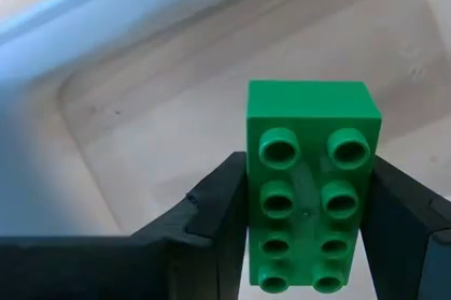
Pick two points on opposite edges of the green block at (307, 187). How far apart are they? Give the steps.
Physical size ≈ 3.0 cm
Opposite edges: (249, 187), (367, 187)
Apparent size = 367 − 249 = 118 px
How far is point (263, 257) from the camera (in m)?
0.100
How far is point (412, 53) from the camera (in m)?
0.136
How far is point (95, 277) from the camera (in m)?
0.036
